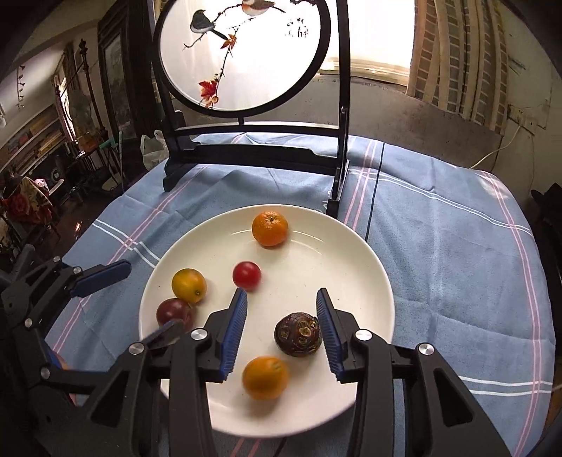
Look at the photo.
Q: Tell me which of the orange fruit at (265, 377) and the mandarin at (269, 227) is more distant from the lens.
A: mandarin
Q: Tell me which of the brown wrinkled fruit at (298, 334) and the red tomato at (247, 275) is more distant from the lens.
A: red tomato
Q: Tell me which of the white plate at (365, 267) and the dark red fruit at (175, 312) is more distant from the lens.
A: white plate
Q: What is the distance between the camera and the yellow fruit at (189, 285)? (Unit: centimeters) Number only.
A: 19.8
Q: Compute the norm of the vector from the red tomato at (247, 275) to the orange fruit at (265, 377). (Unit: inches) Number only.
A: 4.2
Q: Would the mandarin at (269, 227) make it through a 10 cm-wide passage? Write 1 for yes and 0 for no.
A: 1
